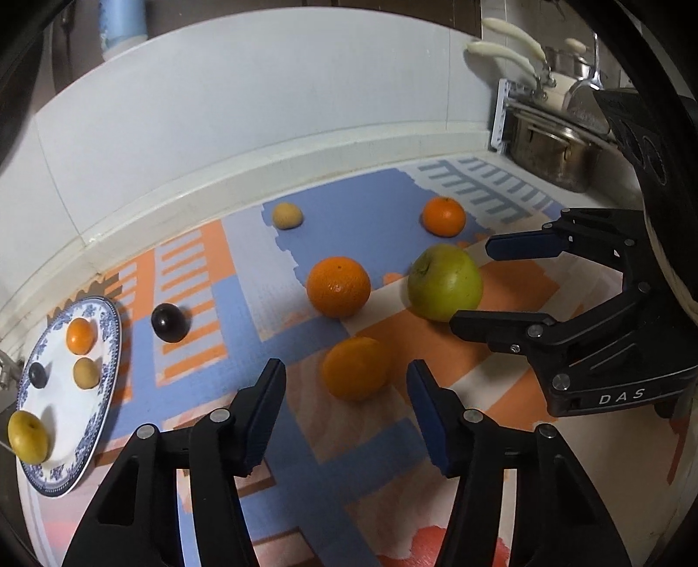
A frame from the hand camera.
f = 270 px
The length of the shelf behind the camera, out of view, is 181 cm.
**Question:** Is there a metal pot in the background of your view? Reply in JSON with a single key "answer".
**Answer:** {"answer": "yes"}

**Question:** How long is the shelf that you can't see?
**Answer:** The shelf is 181 cm long.

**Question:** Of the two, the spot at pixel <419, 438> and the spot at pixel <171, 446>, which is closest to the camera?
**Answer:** The spot at pixel <171, 446>.

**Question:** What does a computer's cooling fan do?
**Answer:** It moves air over the hot parts inside the computer to keep them from overheating.

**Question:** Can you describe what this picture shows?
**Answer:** Round fruits and small ball-like items sit on a patterned blue, orange and white surface and on a plate, with black gripper jaws reaching in from the bottom and the right.

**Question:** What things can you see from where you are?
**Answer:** I can see orange fruits, a green fruit, a yellow fruit, small dark and tan round items, a blue-and-white plate, metal pots and black grippers.

